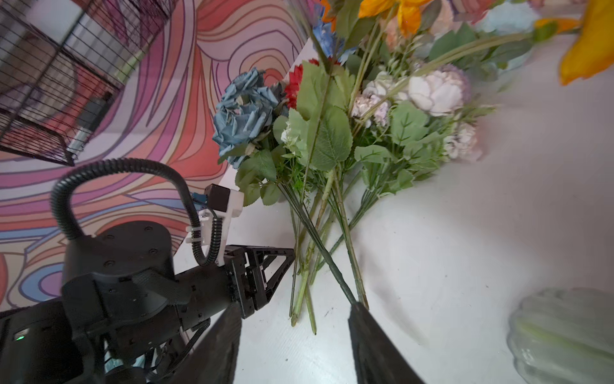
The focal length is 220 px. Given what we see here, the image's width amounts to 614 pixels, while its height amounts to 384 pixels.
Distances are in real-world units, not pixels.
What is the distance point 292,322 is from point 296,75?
13.07 inches

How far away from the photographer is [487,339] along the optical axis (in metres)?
0.215

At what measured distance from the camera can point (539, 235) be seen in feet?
0.731

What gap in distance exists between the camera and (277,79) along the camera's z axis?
62.4cm

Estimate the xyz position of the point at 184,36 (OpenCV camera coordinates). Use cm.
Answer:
(-22.3, -29.7, 43.9)

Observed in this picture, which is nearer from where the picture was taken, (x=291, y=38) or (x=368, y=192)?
(x=368, y=192)

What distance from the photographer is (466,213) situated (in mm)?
261

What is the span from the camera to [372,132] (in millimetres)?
278

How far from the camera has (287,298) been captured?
33.8 centimetres

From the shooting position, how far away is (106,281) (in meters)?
0.154

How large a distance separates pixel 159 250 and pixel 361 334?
6.61 inches

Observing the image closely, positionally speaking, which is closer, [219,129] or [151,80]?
[219,129]

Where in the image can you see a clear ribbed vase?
(564, 335)

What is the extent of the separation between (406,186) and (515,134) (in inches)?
5.73

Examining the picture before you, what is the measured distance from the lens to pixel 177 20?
42.1cm

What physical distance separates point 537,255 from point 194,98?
61.1 cm

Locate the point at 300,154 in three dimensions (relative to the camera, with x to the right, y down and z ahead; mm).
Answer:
(9, -49, 308)

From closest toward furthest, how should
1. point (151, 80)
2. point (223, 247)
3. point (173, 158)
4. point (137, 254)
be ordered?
point (137, 254) < point (223, 247) < point (151, 80) < point (173, 158)
